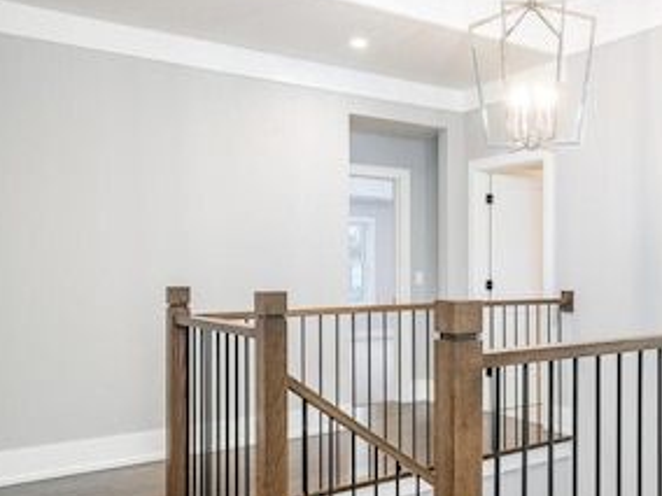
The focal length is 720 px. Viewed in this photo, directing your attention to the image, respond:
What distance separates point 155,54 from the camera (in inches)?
190

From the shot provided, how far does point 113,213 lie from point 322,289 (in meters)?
1.47

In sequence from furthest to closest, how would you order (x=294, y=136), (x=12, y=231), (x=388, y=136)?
(x=388, y=136) > (x=294, y=136) > (x=12, y=231)

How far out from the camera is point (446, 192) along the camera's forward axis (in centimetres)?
595

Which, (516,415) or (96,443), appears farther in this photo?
(516,415)

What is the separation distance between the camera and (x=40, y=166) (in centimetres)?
454

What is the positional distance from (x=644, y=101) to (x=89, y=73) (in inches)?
132

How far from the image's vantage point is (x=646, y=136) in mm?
4284

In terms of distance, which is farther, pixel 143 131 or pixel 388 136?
pixel 388 136

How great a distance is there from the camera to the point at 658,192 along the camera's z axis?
13.7 ft

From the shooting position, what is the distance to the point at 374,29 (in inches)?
181

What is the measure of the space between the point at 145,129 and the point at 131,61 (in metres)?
0.41

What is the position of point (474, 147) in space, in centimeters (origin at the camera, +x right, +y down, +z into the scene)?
(120, -82, 584)

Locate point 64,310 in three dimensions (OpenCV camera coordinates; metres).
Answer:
(-1.50, 0.38, 4.55)

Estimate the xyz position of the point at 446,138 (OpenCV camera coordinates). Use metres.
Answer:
(0.98, -0.90, 5.94)

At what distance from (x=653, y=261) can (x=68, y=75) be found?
12.0 feet

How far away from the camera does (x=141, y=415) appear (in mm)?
4693

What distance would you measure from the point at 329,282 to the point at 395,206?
1.59 meters

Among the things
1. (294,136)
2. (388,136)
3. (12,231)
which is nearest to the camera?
(12,231)

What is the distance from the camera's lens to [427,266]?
21.3 ft

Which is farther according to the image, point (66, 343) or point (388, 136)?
point (388, 136)

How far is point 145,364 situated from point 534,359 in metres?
3.27

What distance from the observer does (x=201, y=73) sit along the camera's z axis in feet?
16.3
